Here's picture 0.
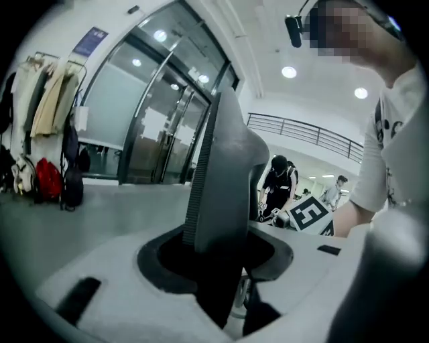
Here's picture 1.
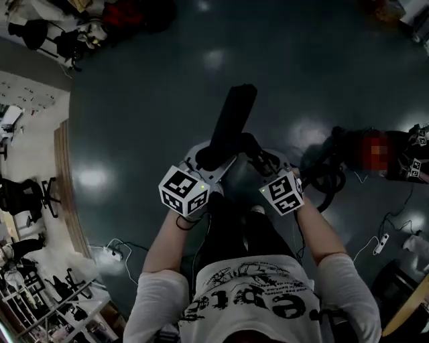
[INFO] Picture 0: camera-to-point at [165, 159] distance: 2.3 meters
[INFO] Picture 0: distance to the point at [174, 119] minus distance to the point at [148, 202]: 0.6 meters
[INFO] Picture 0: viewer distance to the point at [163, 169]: 2.3 meters
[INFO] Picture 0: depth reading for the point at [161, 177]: 2.4 meters
